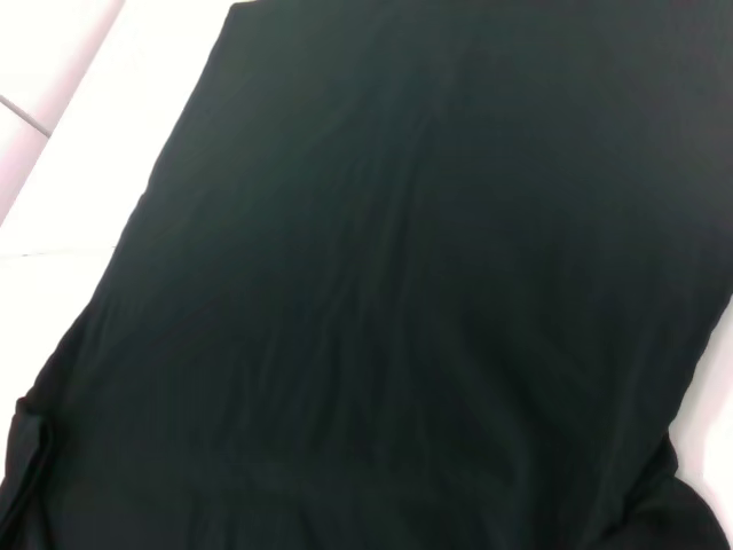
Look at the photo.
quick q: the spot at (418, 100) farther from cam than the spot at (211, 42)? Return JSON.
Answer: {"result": false}
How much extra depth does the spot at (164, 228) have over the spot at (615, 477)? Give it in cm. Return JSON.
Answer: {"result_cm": 29.9}
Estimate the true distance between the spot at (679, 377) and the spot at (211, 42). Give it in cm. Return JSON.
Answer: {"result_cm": 61.2}
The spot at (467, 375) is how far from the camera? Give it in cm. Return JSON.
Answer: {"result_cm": 35.6}
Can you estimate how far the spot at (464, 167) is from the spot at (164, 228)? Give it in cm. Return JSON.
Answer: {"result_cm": 28.5}
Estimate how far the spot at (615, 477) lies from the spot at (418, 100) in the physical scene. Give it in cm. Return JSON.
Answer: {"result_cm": 29.6}
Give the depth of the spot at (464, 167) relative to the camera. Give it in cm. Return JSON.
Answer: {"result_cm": 43.3}
